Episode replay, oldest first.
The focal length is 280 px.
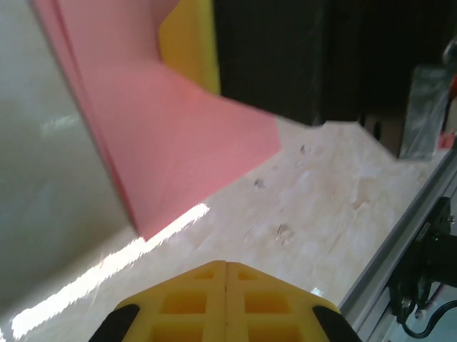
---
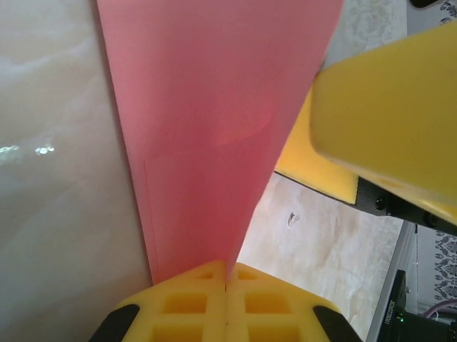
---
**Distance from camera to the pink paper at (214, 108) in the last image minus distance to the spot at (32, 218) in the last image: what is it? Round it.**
3 cm.

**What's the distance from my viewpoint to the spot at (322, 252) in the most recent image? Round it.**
Its depth is about 19 cm.

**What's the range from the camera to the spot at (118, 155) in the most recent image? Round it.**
8 cm.

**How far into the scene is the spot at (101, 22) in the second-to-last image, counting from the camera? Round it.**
It's roughly 10 cm from the lens.

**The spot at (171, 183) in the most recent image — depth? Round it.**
I'd estimate 9 cm.

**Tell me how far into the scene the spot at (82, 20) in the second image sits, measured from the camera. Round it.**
Roughly 7 cm from the viewpoint.

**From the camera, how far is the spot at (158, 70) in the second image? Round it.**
The camera is 8 cm from the spot at (158, 70) in the second image.

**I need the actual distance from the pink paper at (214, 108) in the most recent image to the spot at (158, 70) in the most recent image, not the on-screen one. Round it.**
I'd say 2 cm.

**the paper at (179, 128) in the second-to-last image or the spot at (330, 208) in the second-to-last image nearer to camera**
The paper at (179, 128) in the second-to-last image.

